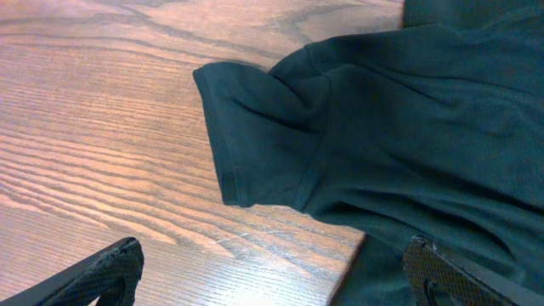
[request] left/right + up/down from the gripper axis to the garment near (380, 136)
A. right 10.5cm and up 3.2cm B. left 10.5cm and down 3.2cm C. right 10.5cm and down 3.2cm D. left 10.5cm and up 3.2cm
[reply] C
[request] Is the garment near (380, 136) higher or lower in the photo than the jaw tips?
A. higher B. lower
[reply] A
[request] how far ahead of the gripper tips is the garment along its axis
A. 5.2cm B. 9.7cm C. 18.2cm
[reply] C
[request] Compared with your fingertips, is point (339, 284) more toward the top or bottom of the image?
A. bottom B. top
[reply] A
